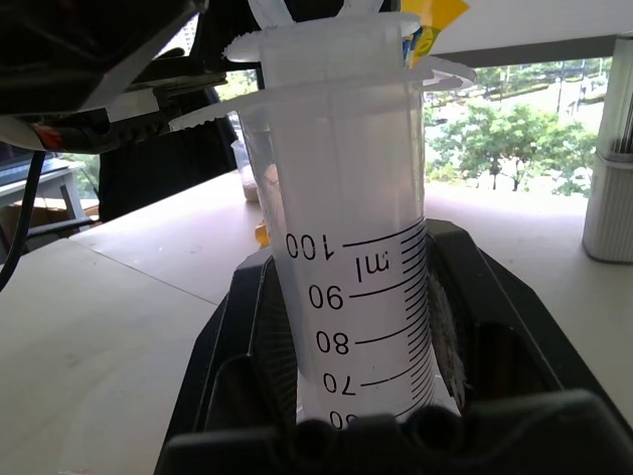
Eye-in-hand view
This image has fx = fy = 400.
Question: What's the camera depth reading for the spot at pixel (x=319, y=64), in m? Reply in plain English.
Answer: From the viewpoint of this photo, the spot at pixel (x=319, y=64) is 0.071 m away.

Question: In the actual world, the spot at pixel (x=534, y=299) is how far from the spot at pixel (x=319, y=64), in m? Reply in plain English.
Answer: The segment joining the spot at pixel (x=534, y=299) and the spot at pixel (x=319, y=64) has a length of 0.055 m.

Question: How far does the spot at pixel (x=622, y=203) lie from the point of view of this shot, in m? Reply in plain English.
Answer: The estimated depth of the spot at pixel (x=622, y=203) from the camera is 0.351 m.

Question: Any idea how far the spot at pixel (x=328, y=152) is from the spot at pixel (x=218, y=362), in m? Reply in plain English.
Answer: Measured point to point, the spot at pixel (x=328, y=152) and the spot at pixel (x=218, y=362) are 0.040 m apart.

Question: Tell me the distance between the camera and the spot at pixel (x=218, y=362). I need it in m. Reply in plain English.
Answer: The spot at pixel (x=218, y=362) has a depth from the camera of 0.063 m.

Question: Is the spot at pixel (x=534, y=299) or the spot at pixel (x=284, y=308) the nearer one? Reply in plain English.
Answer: In this photo, of the spot at pixel (x=534, y=299) and the spot at pixel (x=284, y=308), the one closer to the camera is the spot at pixel (x=534, y=299).

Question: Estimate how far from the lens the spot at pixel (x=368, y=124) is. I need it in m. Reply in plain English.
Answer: The camera sees the spot at pixel (x=368, y=124) at a depth of 0.070 m.

